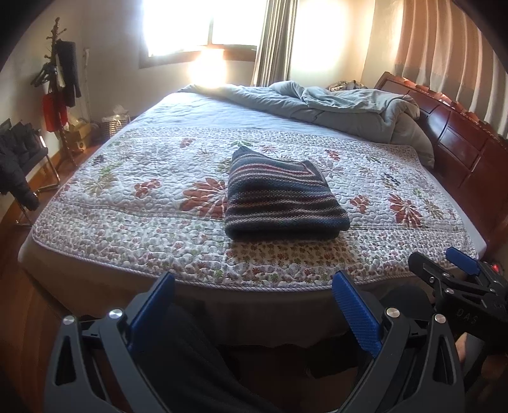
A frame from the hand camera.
- the quilted bed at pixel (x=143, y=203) depth value: 43.4cm.
- the folded sweater depth value: 39.1cm.
- the duvet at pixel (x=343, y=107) depth value: 94.8cm.
